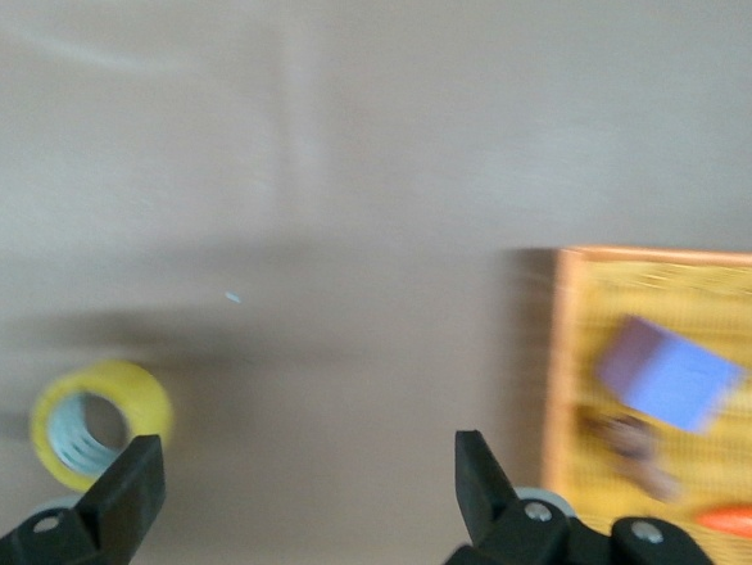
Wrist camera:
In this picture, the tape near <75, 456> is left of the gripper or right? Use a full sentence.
Relative to the end effector, the tape near <75, 456> falls on the left.

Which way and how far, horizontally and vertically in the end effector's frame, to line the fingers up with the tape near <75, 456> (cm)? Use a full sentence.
The sideways and vertical offset from the gripper's axis to the tape near <75, 456> is 22.3 centimeters to the left and 14.4 centimeters down.

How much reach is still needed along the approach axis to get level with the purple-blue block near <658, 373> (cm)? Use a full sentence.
Projected onto the approach axis, the distance from the fingertips to the purple-blue block near <658, 373> comes to 19.6 centimeters.

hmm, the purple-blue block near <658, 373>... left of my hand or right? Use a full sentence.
Aligning the TCP with the purple-blue block near <658, 373> requires a shift to the right.

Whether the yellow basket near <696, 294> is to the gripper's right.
Yes.

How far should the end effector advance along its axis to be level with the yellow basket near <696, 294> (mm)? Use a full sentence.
For the fingertips to be even with the yellow basket near <696, 294>, the arm must advance 247 millimeters.

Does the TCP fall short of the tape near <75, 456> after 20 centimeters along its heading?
Yes.

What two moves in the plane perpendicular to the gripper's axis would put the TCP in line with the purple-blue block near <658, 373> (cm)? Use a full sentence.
To line the gripper up with the purple-blue block near <658, 373> in its own frame, it should move 24.6 centimeters to the right and 4.8 centimeters down.

